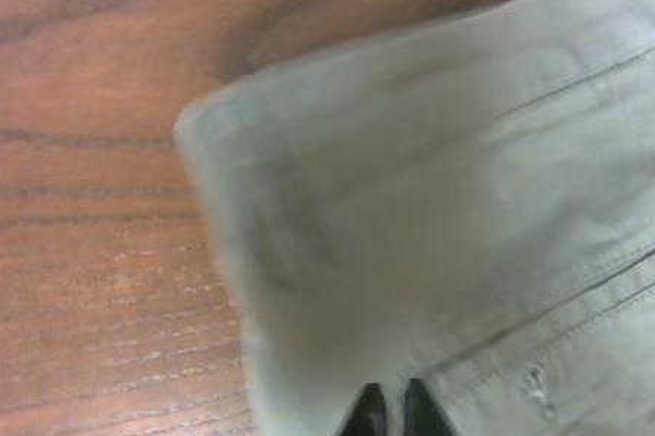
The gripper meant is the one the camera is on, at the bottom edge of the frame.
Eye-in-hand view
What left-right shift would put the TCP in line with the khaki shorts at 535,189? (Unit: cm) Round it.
7 cm to the right
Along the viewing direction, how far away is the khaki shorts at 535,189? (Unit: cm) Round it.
22 cm
